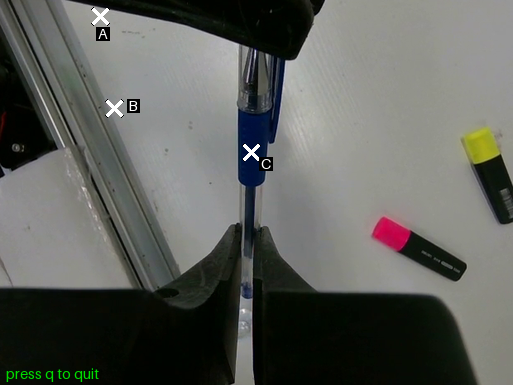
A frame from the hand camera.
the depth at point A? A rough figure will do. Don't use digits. thirty-eight centimetres
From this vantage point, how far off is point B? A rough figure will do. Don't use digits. thirty-eight centimetres
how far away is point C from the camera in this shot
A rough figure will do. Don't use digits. eleven centimetres
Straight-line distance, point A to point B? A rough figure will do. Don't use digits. eleven centimetres
